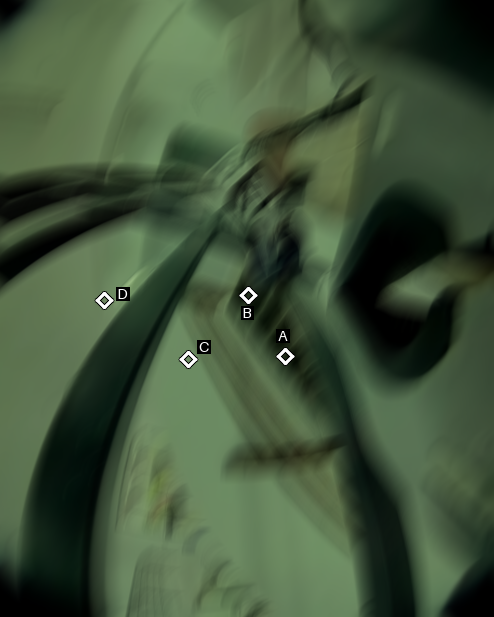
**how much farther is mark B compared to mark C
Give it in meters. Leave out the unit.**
0.46

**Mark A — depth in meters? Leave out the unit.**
1.74

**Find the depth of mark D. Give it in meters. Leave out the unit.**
2.37

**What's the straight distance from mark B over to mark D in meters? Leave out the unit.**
2.55

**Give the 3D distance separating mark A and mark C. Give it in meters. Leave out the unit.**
1.03

